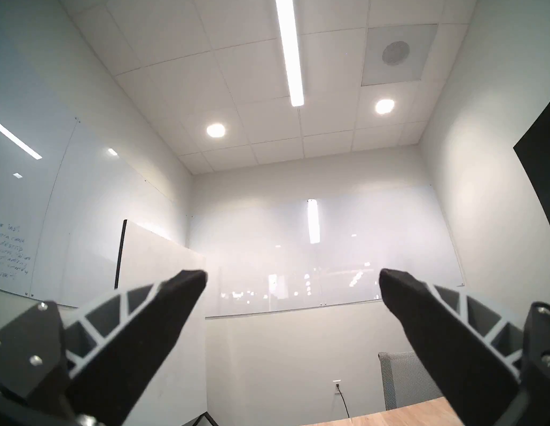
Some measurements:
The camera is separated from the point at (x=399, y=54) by 2.01 m.
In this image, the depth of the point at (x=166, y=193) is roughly 2.82 m.
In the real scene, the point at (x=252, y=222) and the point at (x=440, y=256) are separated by 2.16 m, point to point.
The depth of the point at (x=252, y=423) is 2.31 m.
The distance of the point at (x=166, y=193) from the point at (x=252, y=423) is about 2.48 m.
